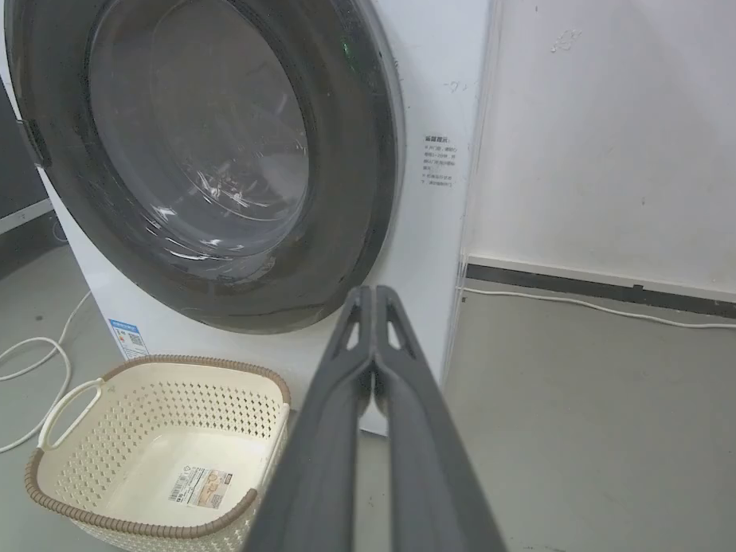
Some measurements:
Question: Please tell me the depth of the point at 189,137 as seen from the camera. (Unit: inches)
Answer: Roughly 19.3 inches from the viewpoint.

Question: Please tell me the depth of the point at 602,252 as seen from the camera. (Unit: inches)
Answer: I'd say 35.1 inches.

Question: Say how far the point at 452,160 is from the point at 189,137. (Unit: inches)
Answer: Around 13.4 inches.

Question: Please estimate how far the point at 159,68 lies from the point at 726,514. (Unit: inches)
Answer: It comes to 38.0 inches.

